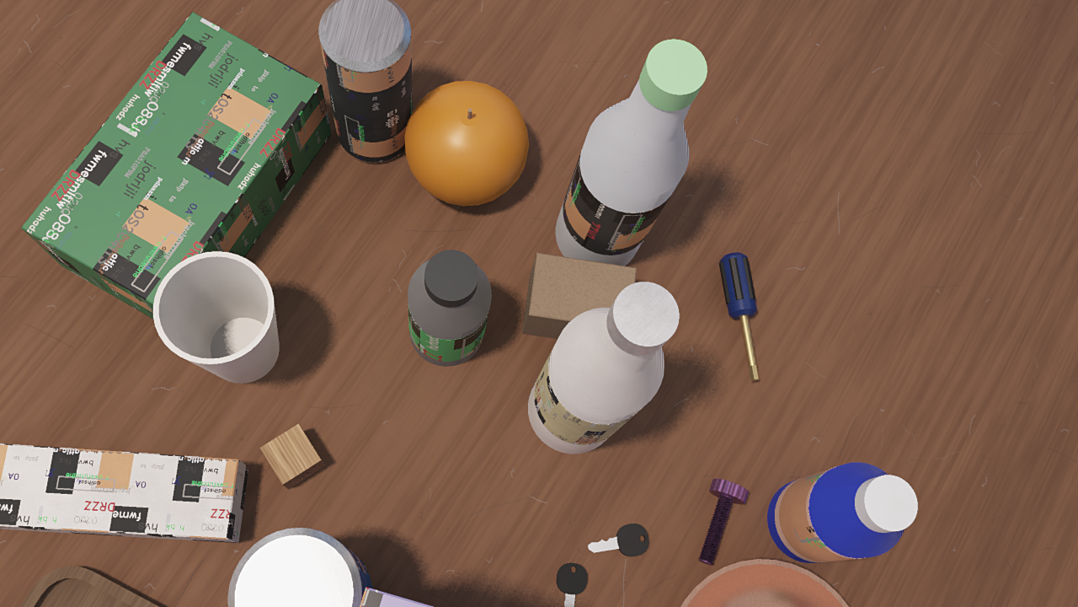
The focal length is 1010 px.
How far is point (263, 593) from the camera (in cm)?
50.4
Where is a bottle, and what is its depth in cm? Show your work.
Location: (603, 369)
Opposite edges: (566, 327), (644, 405)
Span in pixels = √((644 − 566)² + (405 − 327)²) = 110 px
True span ≈ 5.7 cm
Depth = focal length × true span ÷ span in pixels = 1010 × 5.7 ÷ 110 = 52.3 cm
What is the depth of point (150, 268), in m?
0.594
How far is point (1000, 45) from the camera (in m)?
0.791
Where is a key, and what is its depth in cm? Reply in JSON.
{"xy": [624, 541], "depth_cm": 64.8}
